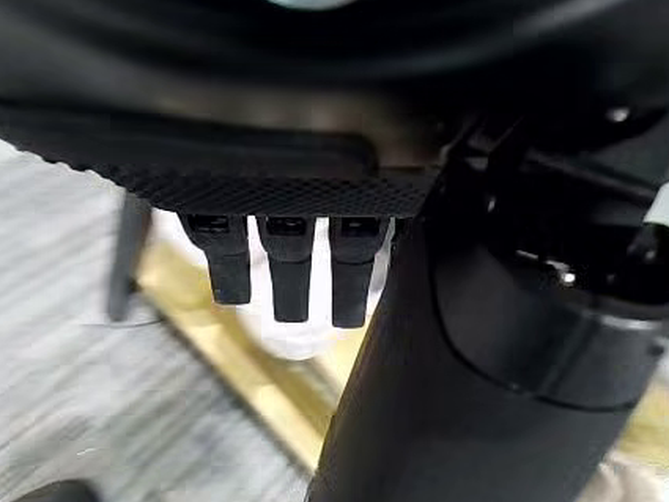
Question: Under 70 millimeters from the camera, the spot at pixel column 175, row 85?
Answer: yep

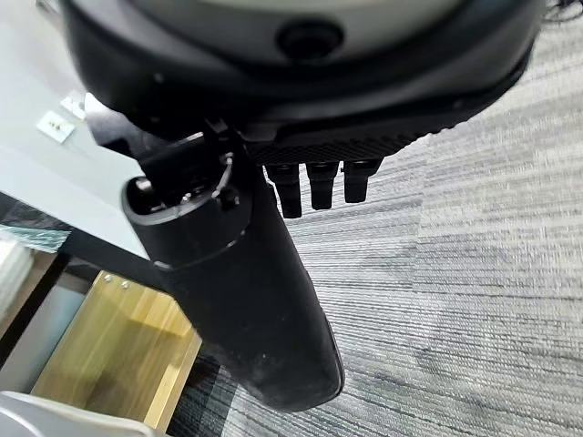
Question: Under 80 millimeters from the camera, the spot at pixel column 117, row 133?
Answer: yep

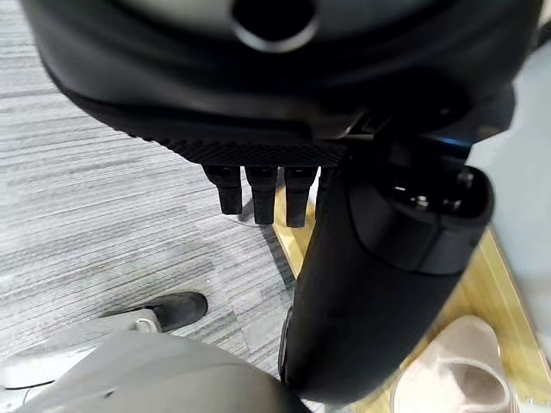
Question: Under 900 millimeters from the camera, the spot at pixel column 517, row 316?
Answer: yep

